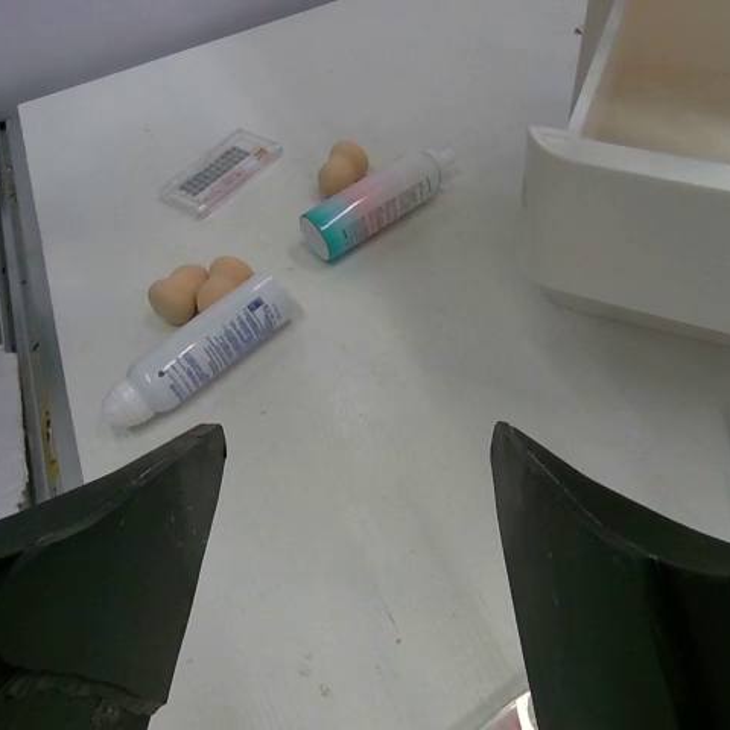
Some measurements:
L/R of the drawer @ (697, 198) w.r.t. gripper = right
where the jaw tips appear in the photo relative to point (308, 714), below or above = above
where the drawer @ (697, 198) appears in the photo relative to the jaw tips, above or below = above
